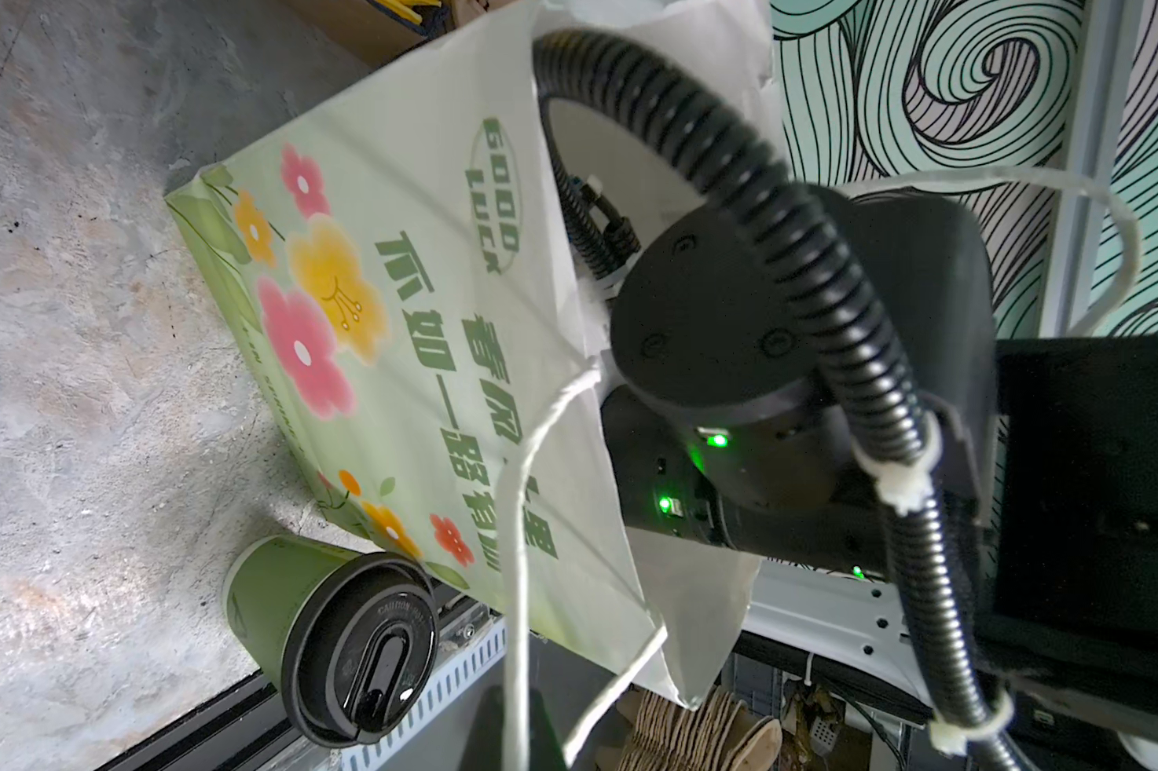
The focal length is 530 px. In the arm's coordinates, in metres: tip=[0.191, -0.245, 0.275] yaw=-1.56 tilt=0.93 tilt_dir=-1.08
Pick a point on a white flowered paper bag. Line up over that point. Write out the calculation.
White flowered paper bag: at (413, 290)
Going straight down, the gripper lands at: (98, 481)
Error right in the picture ≈ 0.035 m
Error up in the picture ≈ 0.077 m
Picture right, in the arm's axes = (cos(yaw), sin(yaw)) = (cos(-1.56), sin(-1.56)) = (0.011, -1.000)
Picture up, in the arm's axes = (-sin(yaw), cos(yaw)) = (1.000, 0.011)
Move = error right * picture right + error up * picture up = 0.035 * (0.011, -1.000) + 0.077 * (1.000, 0.011) = (0.077, -0.034) m
New position = tip + move = (0.191, -0.245) + (0.077, -0.034) = (0.268, -0.279) m
Length of the move = sqrt(0.077^2 + (-0.034)^2) = 0.084 m
Lined up before the move (within 0.02 m)? 0.084 >= 0.02, so no
